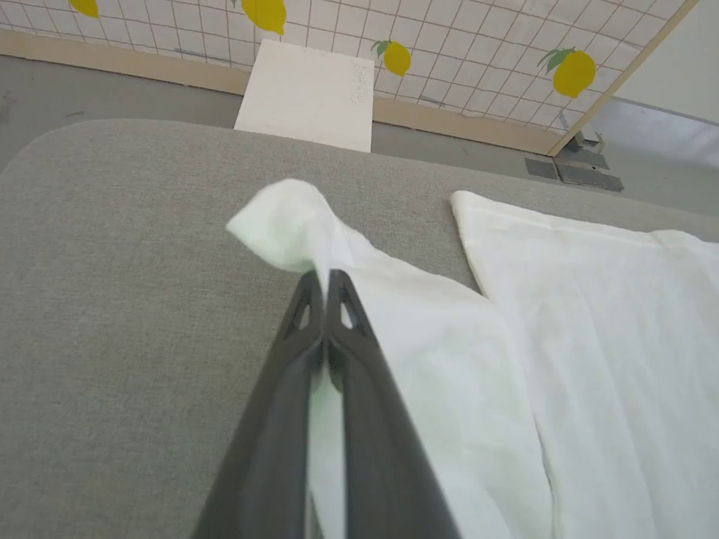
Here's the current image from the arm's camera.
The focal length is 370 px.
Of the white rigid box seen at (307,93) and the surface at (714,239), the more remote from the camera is the white rigid box seen at (307,93).
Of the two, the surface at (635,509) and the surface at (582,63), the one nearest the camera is the surface at (635,509).
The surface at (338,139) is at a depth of 23 in.
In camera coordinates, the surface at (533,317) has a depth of 10 in.
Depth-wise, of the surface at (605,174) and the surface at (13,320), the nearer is the surface at (13,320).
